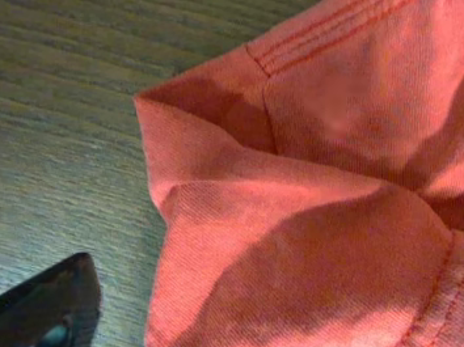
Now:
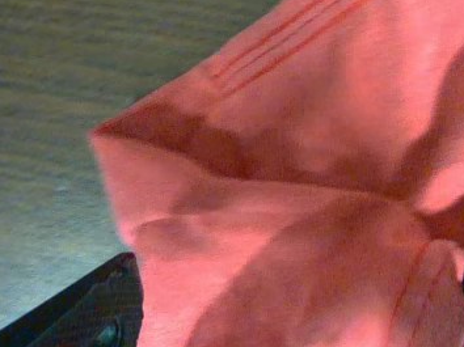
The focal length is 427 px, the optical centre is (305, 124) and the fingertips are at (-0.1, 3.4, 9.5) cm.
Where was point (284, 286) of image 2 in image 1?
[302, 258]
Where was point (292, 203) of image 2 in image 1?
[315, 182]
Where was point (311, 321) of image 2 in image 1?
[327, 294]
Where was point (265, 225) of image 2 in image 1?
[287, 200]
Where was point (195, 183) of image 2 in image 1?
[228, 154]
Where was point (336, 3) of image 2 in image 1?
[375, 5]
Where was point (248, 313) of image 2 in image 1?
[265, 280]
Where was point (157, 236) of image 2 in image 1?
[188, 198]
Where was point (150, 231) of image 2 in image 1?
[181, 193]
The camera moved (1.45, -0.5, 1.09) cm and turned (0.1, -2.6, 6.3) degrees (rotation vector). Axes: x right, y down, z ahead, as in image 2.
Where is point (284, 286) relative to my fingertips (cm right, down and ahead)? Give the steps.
In image 1: (302, 258)
Lens distortion: small
Corrected for the turn = (302, 258) rotated by (-0.1, 2.6, -6.3) degrees = (336, 257)
Disparity in x = 336 - 284 = 52 px
Pixels from centre = 336 - 305 = 31 px
Depth = (focal length * move right - pixels from centre * move ahead) / disparity = (427 * 1.45 - 31 * 1.09) / 52 = (619.15 - 33.79) / 52 = 585.36 / 52 = 11.3 cm
Right of the camera = (x - centre x) * depth / focal length = (284 - 305) * 11.3 / 427 = -0.6 cm
Down from the camera = (y - centre y) * depth / focal length = (286 - 124) * 11.3 / 427 = 4.3 cm
From the fingertips = (right, down, depth) - fingertips = (-0.6, 4.3, 11.3) - (-0.1, 3.4, 9.5) = (-0.5, 0.9, 1.8) cm
Between the fingers? maybe
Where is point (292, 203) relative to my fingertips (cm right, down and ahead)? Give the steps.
In image 1: (315, 182)
Lens distortion: small
Corrected for the turn = (315, 182) rotated by (-0.1, 2.6, -6.3) degrees = (341, 180)
Disparity in x = 341 - 292 = 49 px
Pixels from centre = 341 - 305 = 36 px
Depth = (focal length * move right - pixels from centre * move ahead) / disparity = (427 * 1.45 - 36 * 1.09) / 49 = (619.15 - 39.24) / 49 = 579.91 / 49 = 11.8 cm
Right of the camera = (x - centre x) * depth / focal length = (292 - 305) * 11.8 / 427 = -0.4 cm
Down from the camera = (y - centre y) * depth / focal length = (203 - 124) * 11.8 / 427 = 2.2 cm
From the fingertips = (right, down, depth) - fingertips = (-0.4, 2.2, 11.8) - (-0.1, 3.4, 9.5) = (-0.3, -1.2, 2.3) cm
Between the fingers? no
